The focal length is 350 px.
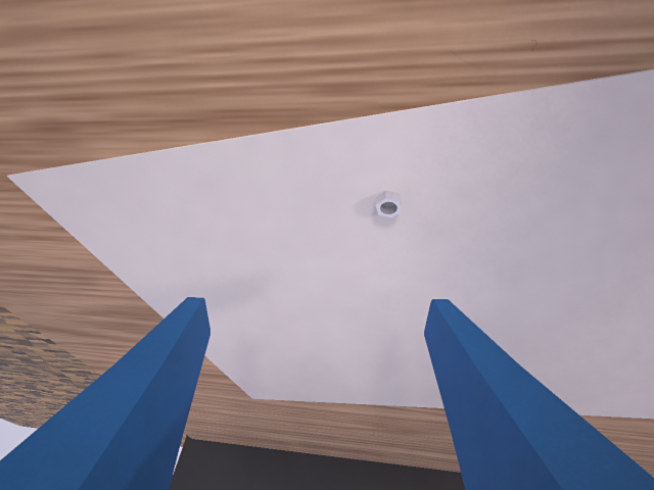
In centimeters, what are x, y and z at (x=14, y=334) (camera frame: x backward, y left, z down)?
(-209.9, 185.2, 53.0)

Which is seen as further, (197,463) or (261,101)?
(197,463)

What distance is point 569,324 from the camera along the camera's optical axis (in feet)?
0.65

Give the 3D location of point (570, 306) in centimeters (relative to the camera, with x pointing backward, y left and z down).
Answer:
(-18.7, -12.9, 3.3)

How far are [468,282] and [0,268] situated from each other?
0.29 meters

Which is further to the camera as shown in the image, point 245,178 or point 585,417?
point 585,417

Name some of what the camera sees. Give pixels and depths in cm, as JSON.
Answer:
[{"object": "nut", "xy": [388, 209], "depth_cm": 14.9}]

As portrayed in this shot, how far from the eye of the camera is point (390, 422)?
380 millimetres

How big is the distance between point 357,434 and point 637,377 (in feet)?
0.98

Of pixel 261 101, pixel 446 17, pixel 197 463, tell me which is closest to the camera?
pixel 446 17

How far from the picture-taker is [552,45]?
0.326 ft

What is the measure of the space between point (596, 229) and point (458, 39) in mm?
101

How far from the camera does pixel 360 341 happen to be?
0.25m

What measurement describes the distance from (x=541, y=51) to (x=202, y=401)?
441mm

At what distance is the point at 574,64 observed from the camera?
10.2 centimetres

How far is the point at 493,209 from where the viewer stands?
14.5 cm

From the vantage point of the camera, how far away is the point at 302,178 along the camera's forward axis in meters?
0.14

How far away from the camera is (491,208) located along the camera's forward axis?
145 mm
